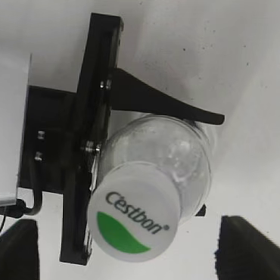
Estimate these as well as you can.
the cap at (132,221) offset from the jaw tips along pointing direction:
0.6 centimetres
